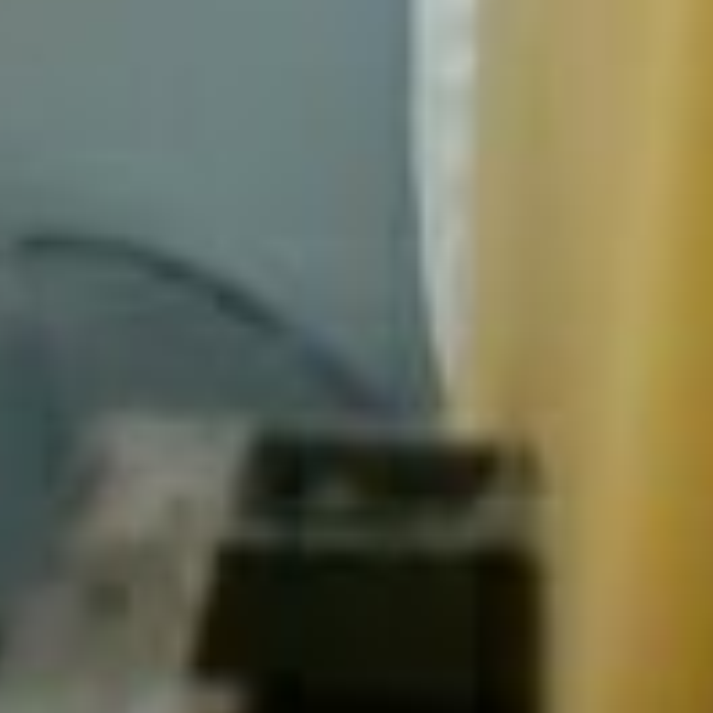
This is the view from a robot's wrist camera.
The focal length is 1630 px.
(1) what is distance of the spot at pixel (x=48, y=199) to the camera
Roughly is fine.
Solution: 28 cm
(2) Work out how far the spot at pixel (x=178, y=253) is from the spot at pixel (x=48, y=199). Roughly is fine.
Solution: 3 cm
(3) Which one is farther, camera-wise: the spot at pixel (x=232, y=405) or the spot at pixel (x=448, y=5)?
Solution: the spot at pixel (x=232, y=405)
